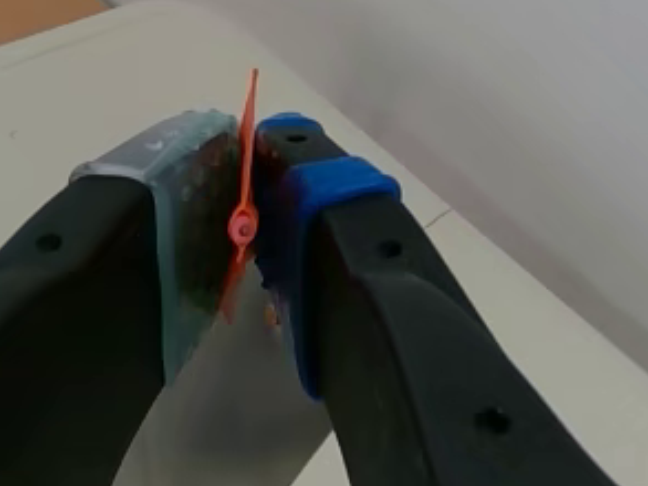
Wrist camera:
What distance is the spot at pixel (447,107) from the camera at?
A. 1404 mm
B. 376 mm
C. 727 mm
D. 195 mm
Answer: C. 727 mm
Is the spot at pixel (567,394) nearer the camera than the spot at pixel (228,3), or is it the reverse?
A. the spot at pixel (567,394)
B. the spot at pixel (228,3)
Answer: A. the spot at pixel (567,394)
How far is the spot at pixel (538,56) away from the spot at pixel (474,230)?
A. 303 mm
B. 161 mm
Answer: B. 161 mm
